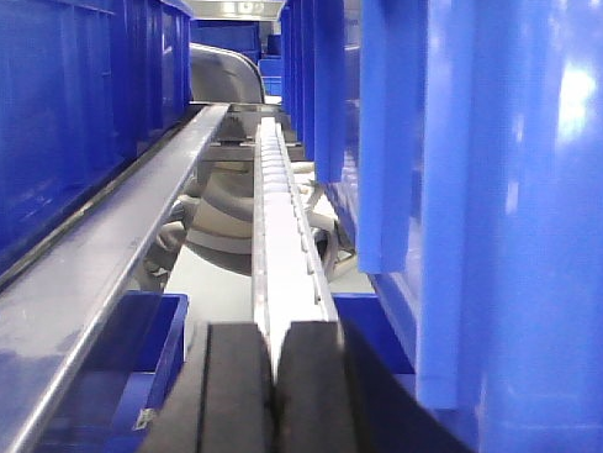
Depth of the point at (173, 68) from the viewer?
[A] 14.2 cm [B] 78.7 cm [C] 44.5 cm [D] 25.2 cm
[B] 78.7 cm

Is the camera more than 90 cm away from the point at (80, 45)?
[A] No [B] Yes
[A] No

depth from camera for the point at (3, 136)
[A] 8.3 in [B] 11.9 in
[B] 11.9 in

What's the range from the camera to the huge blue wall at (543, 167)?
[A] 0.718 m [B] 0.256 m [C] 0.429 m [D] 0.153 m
[D] 0.153 m

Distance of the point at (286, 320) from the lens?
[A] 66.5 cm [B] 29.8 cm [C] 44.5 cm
[B] 29.8 cm

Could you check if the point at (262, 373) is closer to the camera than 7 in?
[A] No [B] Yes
[B] Yes

